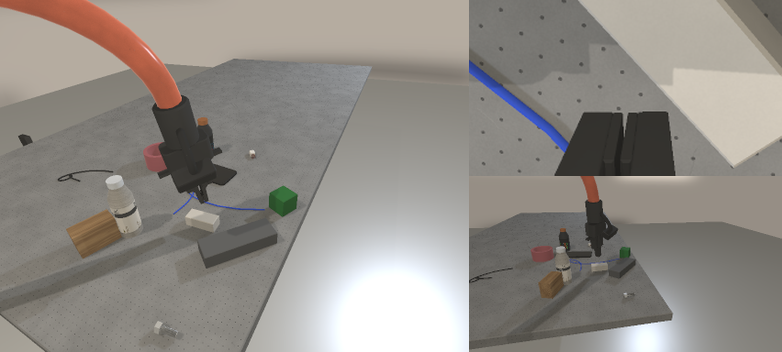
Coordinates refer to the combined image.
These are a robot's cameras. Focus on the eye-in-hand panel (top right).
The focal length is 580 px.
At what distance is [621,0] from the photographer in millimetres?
147

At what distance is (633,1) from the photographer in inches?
5.76

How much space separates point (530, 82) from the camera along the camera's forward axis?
0.195 m

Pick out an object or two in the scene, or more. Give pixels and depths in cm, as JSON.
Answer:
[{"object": "block", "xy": [699, 35], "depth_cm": 14.6}]

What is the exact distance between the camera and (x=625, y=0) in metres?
0.147

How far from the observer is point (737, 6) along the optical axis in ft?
0.487

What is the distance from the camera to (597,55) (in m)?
0.185
